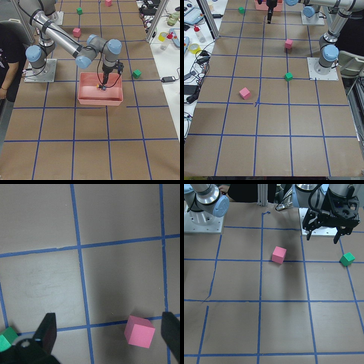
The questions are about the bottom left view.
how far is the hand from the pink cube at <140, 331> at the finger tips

The pink cube at <140, 331> is located 0.353 m from the end effector's fingertips.

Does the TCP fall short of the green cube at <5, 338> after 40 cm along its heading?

No

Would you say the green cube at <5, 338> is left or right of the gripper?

To grasp the green cube at <5, 338>, the jaws have to slide left.

